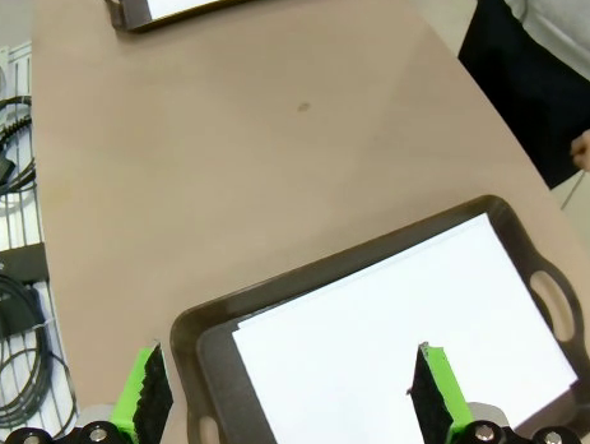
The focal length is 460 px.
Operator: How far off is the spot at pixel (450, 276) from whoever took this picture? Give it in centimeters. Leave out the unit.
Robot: 47.0
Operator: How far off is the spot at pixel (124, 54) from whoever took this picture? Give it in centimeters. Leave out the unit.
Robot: 62.1
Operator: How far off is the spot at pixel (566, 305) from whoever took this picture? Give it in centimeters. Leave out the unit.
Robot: 44.7
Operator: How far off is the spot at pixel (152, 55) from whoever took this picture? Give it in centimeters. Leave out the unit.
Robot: 61.7
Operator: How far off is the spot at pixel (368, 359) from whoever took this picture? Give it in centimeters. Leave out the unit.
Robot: 43.7
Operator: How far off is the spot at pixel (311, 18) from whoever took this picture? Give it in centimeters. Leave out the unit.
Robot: 64.2
